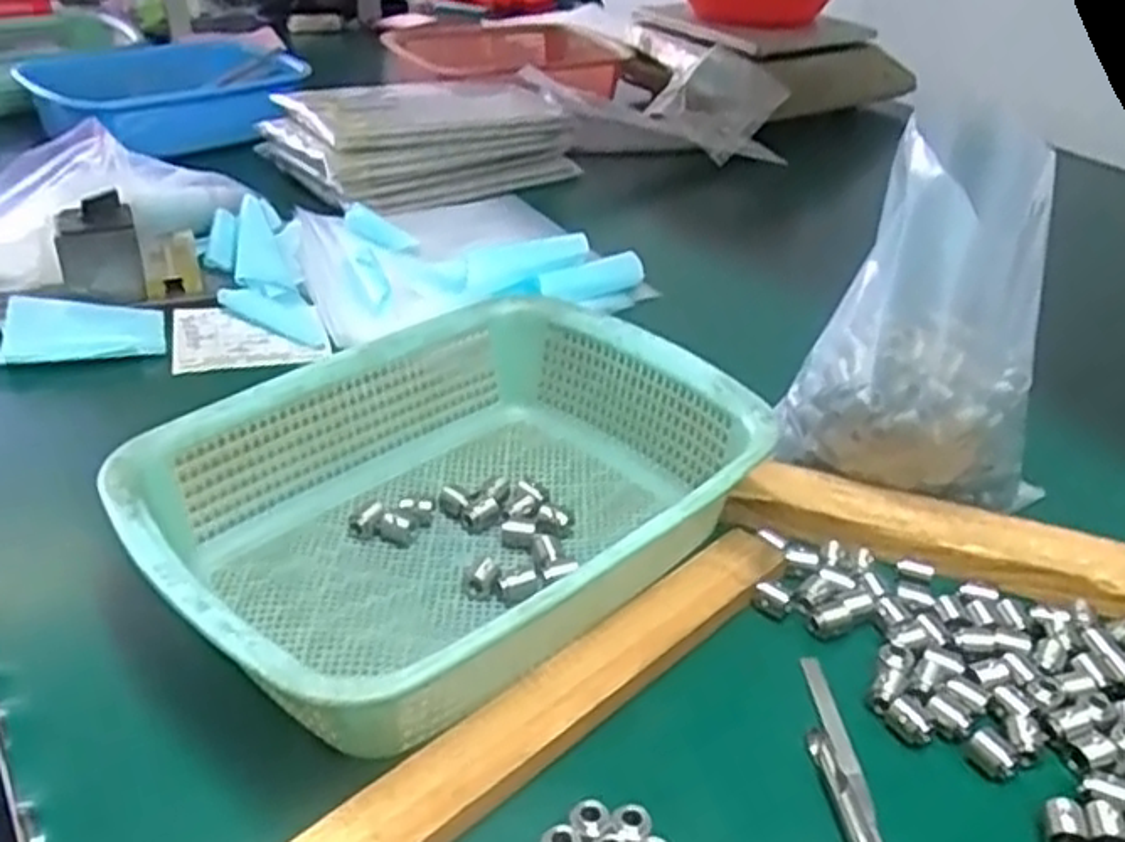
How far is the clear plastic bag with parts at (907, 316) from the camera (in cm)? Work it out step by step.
Endpoints: (978, 108), (963, 502)
Real span: about 21.6 cm
Span in the image = sqrt((978 - 963)^2 + (502 - 108)^2) = 394 px
Focal length: about 980 px
Depth = focal length * real span / span in the image = 980 * 21.6 / 394 = 53.7 cm
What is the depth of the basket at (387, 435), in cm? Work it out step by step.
Endpoints: (211, 644), (669, 341)
Real span: about 28.2 cm
Span in the image = sqrt((669 - 211)^2 + (644 - 341)^2) = 549 px
Depth = focal length * real span / span in the image = 980 * 28.2 / 549 = 50.3 cm
